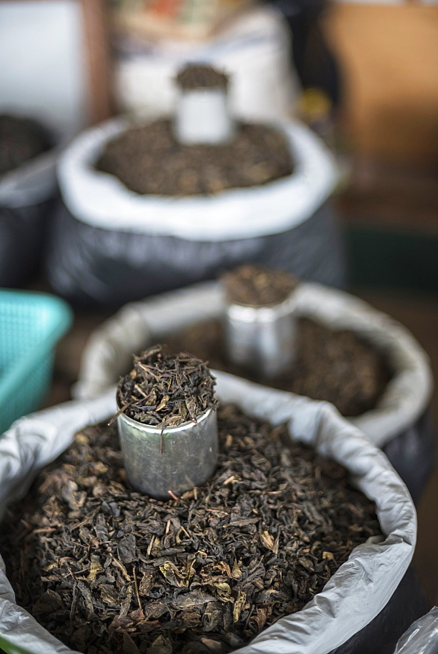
The depth at point (184, 476) is 856 millimetres.
Seen from the camera, the black plastic sack located at (180, 259) lies further off than the silver metal cup located at (168, 454) by about 396 millimetres.
Seen from the camera, the white plastic bag liner located at (309, 305) lies at a depth of 1205 millimetres.
Comparing how far the heap of tea leaves located at (196, 161) and point (212, 501) are from the camera, the farther is the heap of tea leaves located at (196, 161).
In the comparison between point (419, 196) and point (197, 560), the closer to the camera is point (197, 560).
